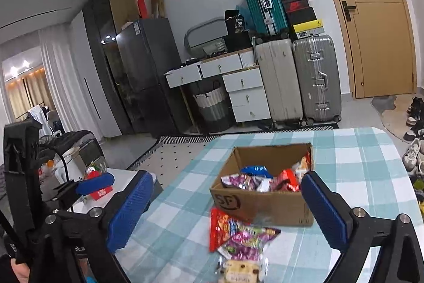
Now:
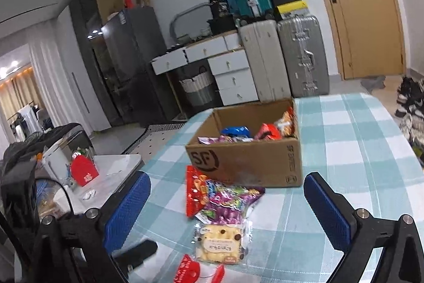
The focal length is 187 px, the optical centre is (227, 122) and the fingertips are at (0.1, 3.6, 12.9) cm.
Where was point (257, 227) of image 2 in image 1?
[272, 261]
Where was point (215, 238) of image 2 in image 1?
[236, 271]
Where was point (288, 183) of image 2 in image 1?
[301, 223]
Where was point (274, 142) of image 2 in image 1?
[292, 194]
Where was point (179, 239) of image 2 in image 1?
[201, 269]
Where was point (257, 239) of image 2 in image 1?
[271, 272]
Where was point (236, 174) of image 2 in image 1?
[256, 215]
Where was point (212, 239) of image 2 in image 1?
[233, 272]
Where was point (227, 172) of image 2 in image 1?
[247, 212]
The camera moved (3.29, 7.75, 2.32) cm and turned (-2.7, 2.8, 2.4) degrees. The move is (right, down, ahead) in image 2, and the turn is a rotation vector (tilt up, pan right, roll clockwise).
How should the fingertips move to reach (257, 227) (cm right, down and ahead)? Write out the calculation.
In image 1: (272, 261)
Lens distortion: too large to triangulate
Depth by eye ≈ 27.6 cm
Right of the camera ≈ 5.1 cm
Down from the camera ≈ 17.5 cm
Offset = (right, down, depth) − fingertips = (5.1, 17.5, 27.6) − (0.1, 3.6, 12.9) = (5.0, 13.9, 14.7) cm
Is that point where the fingertips would close? no
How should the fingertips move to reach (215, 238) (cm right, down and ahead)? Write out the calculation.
In image 1: (236, 271)
Lens distortion: too large to triangulate
Depth by eye ≈ 24.9 cm
Right of the camera ≈ -1.8 cm
Down from the camera ≈ 17.8 cm
Offset = (right, down, depth) − fingertips = (-1.8, 17.8, 24.9) − (0.1, 3.6, 12.9) = (-1.9, 14.2, 12.0) cm
Is that point where the fingertips would close? no
